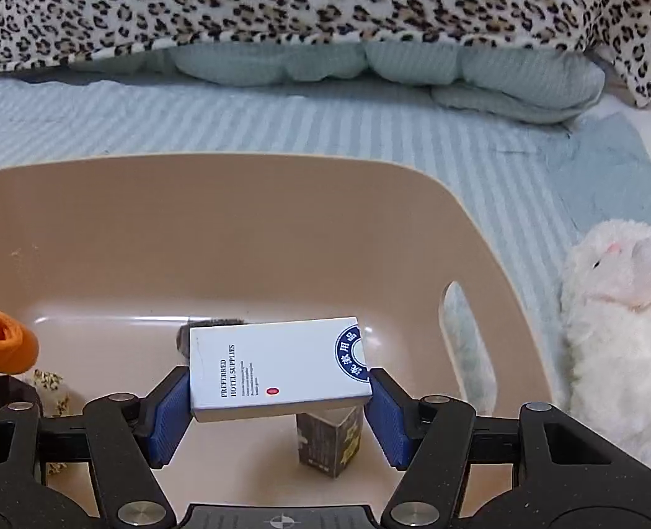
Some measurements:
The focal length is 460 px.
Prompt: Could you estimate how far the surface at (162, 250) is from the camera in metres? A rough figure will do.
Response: 0.27

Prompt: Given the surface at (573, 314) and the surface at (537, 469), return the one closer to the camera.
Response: surface at (537, 469)

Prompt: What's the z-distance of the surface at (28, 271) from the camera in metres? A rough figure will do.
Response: 0.26

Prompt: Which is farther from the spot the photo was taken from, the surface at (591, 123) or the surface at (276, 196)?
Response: surface at (591, 123)

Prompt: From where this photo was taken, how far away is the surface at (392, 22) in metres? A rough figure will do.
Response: 0.54

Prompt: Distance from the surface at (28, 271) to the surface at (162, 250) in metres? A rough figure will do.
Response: 0.10

